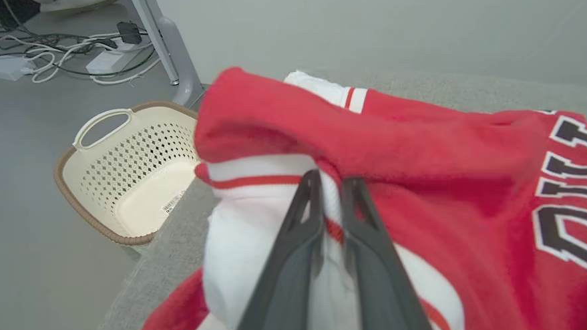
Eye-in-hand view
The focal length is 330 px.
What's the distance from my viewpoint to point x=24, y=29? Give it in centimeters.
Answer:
The depth is 137.3 cm.
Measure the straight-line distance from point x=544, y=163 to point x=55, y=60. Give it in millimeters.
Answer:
roughly 1467 mm
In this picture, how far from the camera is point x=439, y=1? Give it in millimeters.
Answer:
Maybe 494 mm.
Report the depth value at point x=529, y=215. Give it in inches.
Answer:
It's roughly 4.5 in from the lens.
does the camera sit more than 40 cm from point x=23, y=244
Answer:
Yes
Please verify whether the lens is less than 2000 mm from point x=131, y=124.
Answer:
Yes
